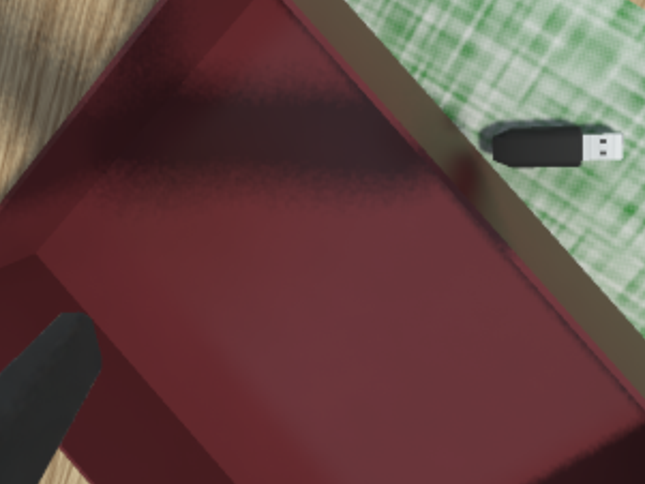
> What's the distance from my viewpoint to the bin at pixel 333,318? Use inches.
9.8 inches
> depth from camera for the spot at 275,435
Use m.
0.277 meters
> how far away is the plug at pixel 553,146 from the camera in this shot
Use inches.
7.6 inches
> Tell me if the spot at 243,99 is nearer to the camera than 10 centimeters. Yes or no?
no
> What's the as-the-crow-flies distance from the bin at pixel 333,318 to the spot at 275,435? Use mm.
64 millimeters
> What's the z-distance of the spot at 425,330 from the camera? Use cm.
23.8 centimeters
